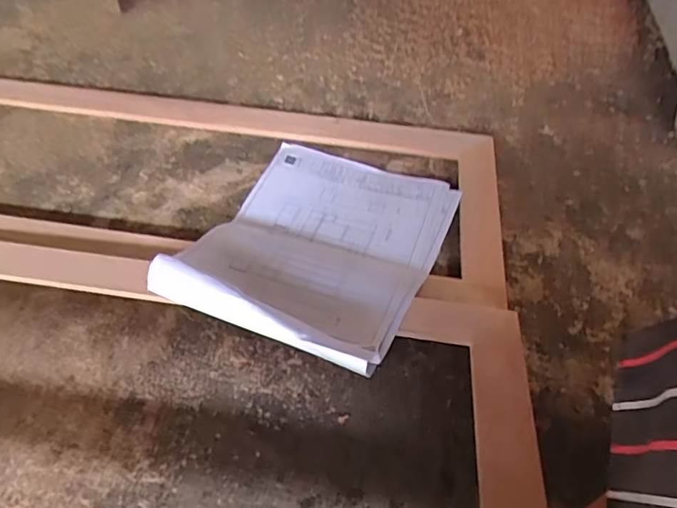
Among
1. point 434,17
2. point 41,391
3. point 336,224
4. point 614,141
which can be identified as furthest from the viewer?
point 434,17

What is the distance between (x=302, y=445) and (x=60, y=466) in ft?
0.910

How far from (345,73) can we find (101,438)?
2.735ft

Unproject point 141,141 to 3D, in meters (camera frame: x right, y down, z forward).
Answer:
(-0.358, -0.204, 0.942)

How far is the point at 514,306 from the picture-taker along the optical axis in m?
0.774

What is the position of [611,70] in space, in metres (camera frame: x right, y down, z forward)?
(0.596, -0.402, 1.193)

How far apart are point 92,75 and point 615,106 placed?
3.480ft

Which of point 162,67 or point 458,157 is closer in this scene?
point 458,157

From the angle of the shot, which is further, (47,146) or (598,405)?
(47,146)

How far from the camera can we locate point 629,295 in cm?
79.0

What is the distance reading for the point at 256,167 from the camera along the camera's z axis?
92.2cm

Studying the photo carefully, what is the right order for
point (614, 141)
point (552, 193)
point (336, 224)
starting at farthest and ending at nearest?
point (614, 141) > point (552, 193) > point (336, 224)

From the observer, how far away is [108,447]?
60.3cm

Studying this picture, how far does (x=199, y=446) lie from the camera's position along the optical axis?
2.010ft

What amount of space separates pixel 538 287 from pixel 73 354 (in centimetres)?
65.5

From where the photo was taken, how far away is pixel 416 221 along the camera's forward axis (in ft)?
2.800

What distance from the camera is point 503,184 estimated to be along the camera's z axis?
0.949 m

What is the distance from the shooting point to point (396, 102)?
3.487 feet

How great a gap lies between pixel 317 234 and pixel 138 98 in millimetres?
478

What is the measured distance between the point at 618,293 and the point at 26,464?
0.810 meters

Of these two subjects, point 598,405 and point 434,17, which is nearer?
point 598,405

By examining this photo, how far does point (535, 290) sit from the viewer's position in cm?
78.9

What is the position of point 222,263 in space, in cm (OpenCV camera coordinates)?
(-15.9, 1.3, 72.0)
